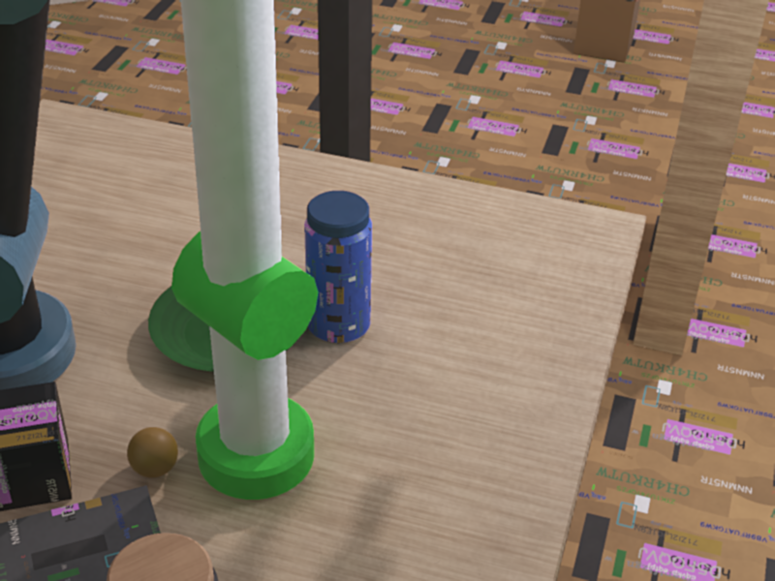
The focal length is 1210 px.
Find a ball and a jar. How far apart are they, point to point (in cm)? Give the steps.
Ball: pixel (152, 452), depth ≈ 100.2 cm
Jar: pixel (339, 264), depth ≈ 109.4 cm
Difference across the image ≈ 21.9 cm
Depth difference = 109.4 - 100.2 = 9.2 cm
Distance = √(difference across the image² + depth difference²) = √(21.9² + 9.2²) = 23.8 cm
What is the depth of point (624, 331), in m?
2.389
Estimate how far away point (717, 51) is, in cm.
193.1
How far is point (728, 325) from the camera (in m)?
2.409
